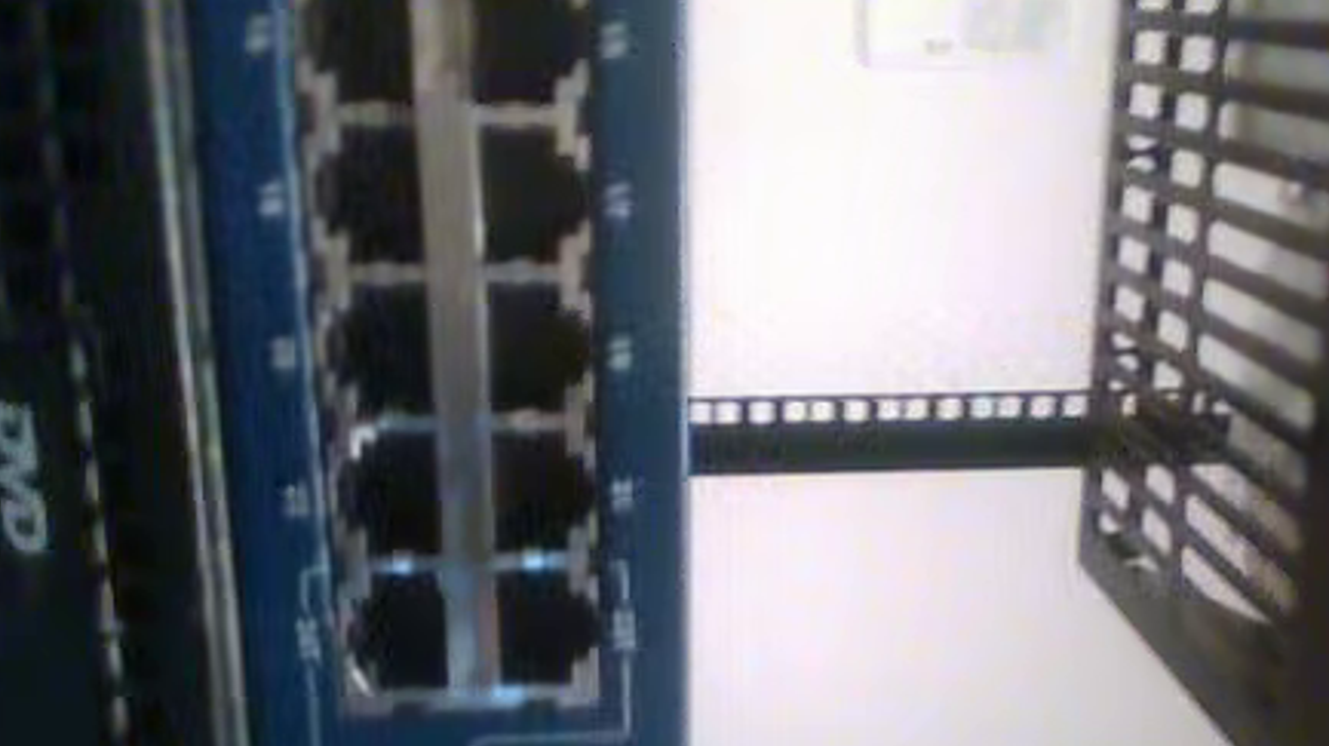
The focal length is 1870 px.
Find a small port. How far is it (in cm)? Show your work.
Pixel: (535, 339)
Endpoints: (540, 287), (540, 409)
Size in the image = 409 − 287 = 122 px
Real size ≈ 1.2 cm
Depth = focal length × real size / size in the image = 1870 × 1.2 / 122 = 18.4 cm
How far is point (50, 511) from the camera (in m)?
0.169
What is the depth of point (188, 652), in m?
0.176
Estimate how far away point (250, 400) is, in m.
0.178
